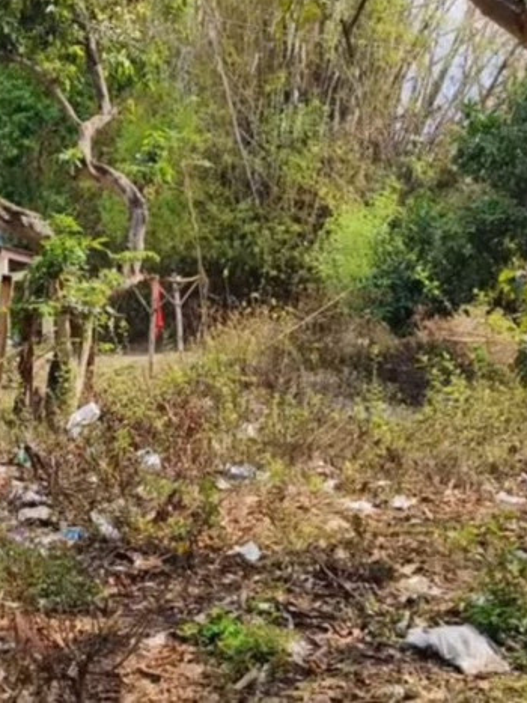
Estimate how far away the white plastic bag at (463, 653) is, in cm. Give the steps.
Edge pixels: (416, 627), (505, 673)
Physical size: about 33.1 cm
Size in the image = sqrt((505 - 416)^2 + (673 - 627)^2) = 100 px
Focal length: about 970 px
Distance = focal length * physical size / size in the image = 970 * 33.1 / 100 = 321.1 cm
